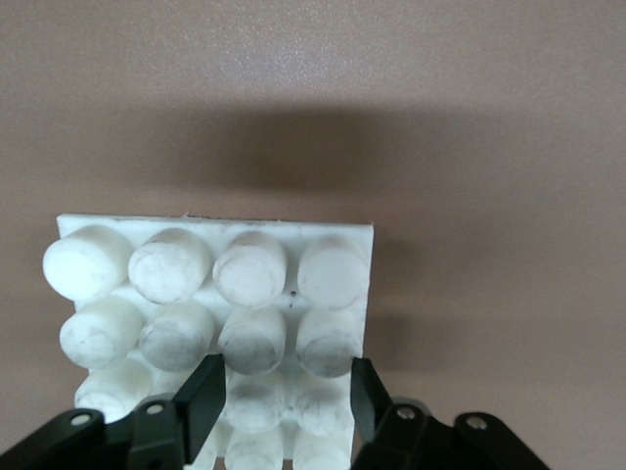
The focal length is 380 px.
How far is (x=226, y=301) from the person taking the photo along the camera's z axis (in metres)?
0.144

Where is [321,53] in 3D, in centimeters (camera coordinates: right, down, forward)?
(0.2, -6.6, 13.6)

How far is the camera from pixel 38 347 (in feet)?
0.586

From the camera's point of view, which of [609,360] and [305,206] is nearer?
[305,206]

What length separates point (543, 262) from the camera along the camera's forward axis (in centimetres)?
16.1

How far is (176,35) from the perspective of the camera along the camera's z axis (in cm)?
13.4

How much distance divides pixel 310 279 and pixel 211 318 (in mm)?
50

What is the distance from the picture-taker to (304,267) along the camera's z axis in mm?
142

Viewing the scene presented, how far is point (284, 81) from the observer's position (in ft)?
0.456

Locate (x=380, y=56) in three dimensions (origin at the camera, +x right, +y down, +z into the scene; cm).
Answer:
(2.4, -6.5, 13.6)

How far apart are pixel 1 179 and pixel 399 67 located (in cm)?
16.3

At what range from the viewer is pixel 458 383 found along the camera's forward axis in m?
0.182

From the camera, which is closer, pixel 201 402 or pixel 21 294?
pixel 201 402

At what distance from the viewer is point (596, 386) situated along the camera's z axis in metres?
0.182

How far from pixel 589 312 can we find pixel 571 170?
0.067 metres

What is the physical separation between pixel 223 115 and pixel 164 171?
1.31 inches

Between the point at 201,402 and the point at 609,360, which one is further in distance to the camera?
the point at 609,360

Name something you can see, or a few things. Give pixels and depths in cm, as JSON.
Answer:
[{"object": "brown table", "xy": [489, 147], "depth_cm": 14.6}]
